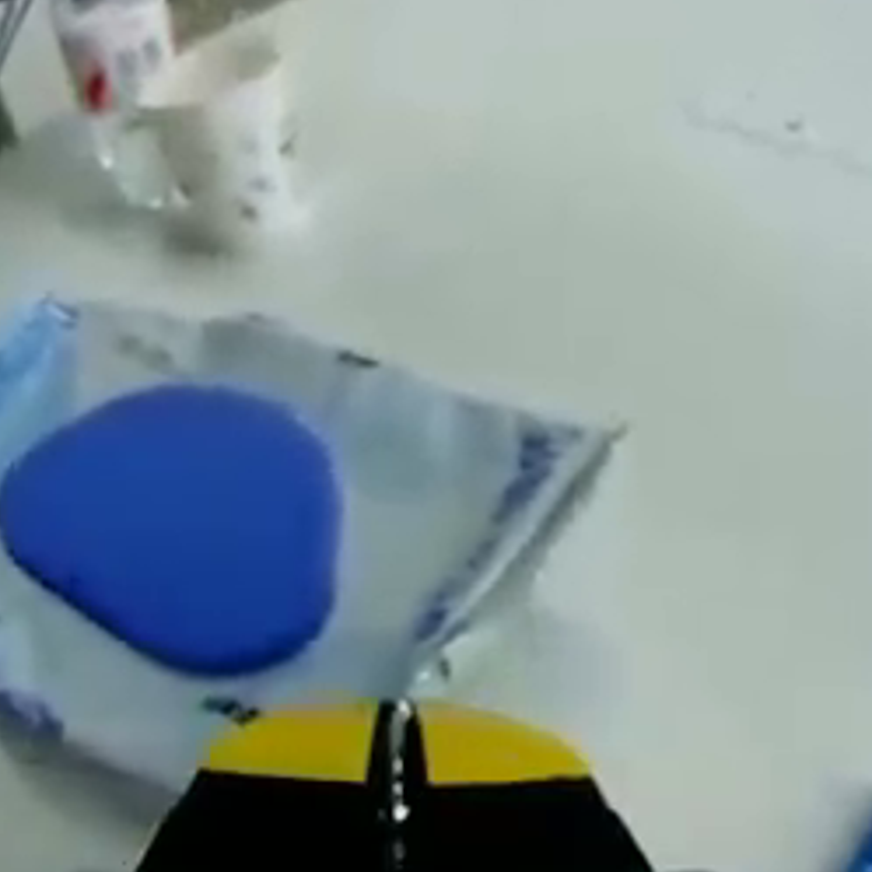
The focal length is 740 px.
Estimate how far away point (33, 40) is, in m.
1.479
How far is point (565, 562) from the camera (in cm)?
20.0
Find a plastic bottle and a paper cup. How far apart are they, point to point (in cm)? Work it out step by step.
Plastic bottle: pixel (113, 12), depth ≈ 31.6 cm
Paper cup: pixel (222, 124), depth ≈ 29.0 cm
Offset in the image plane ≈ 9.8 cm
Depth offset = 31.6 - 29.0 = 2.6 cm
Distance = √(offset in the image plane² + depth offset²) = √(9.8² + 2.6²) = 10.1 cm
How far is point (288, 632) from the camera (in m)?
0.142
